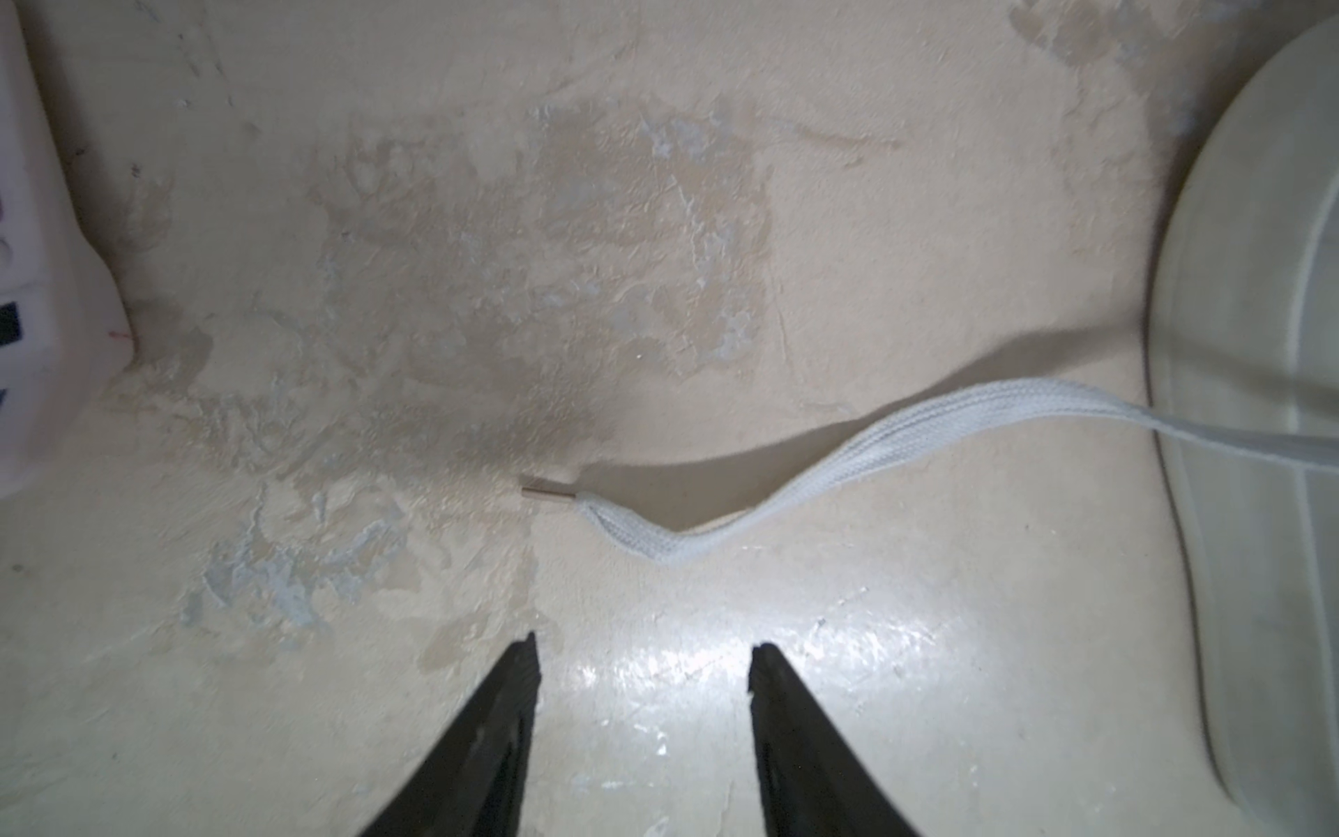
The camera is fifteen centimetres above the table.
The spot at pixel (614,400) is zero centimetres above the table.
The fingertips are six centimetres off the table.
